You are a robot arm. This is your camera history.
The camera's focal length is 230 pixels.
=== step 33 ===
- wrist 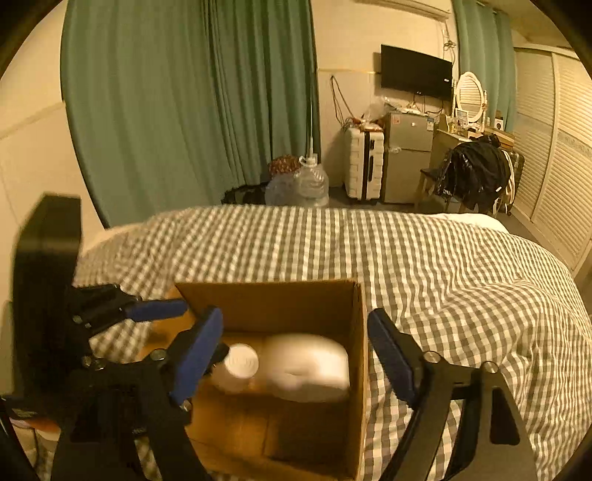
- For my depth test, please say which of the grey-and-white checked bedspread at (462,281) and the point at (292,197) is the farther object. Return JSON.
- {"value": "point at (292,197)"}
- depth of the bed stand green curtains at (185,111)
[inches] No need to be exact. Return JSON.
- {"value_in": 49}
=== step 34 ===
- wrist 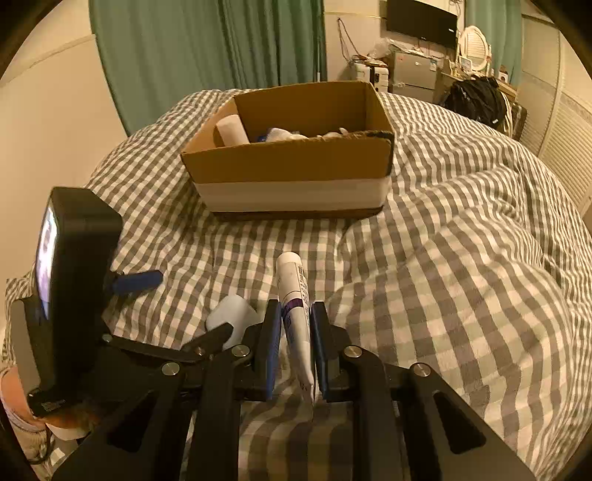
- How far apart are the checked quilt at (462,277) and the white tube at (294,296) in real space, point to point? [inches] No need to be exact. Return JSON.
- {"value_in": 4}
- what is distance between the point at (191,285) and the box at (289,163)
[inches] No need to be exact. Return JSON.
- {"value_in": 6}
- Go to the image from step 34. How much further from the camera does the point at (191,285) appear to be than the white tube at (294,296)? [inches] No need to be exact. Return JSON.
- {"value_in": 4}
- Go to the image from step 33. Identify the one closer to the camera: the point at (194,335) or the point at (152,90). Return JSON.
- {"value": "point at (194,335)"}
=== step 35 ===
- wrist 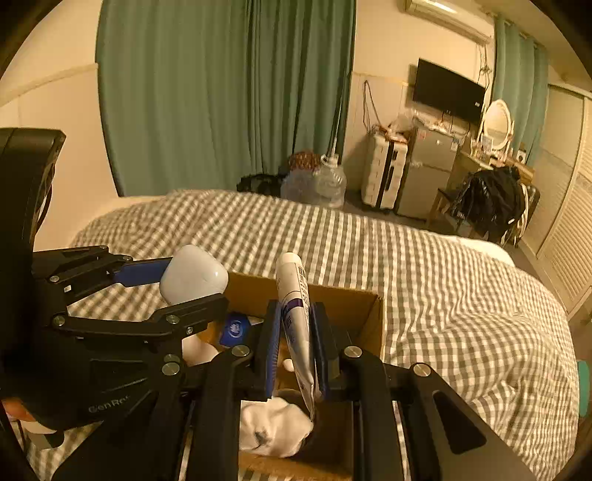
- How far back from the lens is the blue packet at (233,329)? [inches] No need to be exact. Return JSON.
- {"value_in": 11}
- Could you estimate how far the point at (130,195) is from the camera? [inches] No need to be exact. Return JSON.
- {"value_in": 31}
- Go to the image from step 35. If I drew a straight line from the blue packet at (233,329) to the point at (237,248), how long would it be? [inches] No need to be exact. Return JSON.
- {"value_in": 6}
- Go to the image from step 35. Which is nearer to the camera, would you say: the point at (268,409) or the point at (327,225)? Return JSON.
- {"value": "point at (268,409)"}
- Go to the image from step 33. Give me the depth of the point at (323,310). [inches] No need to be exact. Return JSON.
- {"value_in": 10}
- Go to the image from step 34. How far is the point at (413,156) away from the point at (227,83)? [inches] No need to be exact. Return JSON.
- {"value_in": 84}
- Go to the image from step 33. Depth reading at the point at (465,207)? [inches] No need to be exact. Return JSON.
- {"value_in": 42}
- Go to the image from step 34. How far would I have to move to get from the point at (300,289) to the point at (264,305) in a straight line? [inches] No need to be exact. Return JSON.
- {"value_in": 4}
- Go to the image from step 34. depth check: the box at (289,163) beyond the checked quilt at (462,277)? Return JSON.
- {"value": true}
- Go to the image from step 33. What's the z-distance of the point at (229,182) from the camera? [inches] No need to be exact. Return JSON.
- {"value_in": 85}
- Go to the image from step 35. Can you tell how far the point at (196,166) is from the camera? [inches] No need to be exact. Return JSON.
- {"value_in": 51}
